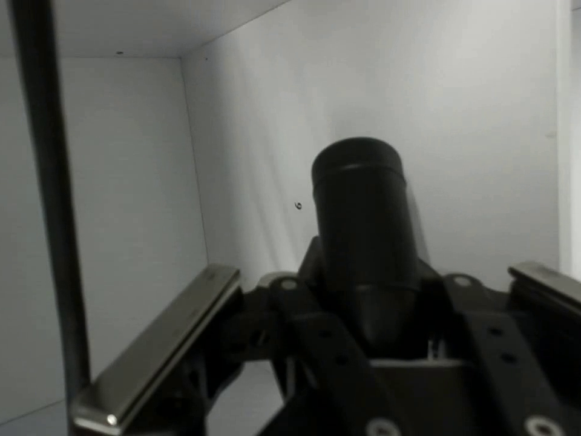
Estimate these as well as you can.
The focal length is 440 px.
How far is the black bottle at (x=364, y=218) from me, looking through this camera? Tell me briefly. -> Maybe 136 mm.
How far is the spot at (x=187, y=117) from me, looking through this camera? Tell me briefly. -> Maybe 365 mm.
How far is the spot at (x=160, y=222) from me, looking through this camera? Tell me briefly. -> Maybe 359 mm.
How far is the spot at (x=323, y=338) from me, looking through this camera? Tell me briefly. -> Maybe 96 mm.
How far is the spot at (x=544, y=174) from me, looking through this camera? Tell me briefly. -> Maybe 152 mm.
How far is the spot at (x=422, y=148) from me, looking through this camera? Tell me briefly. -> Maybe 190 mm.
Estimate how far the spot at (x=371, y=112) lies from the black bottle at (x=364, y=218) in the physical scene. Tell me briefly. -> Just about 89 mm.
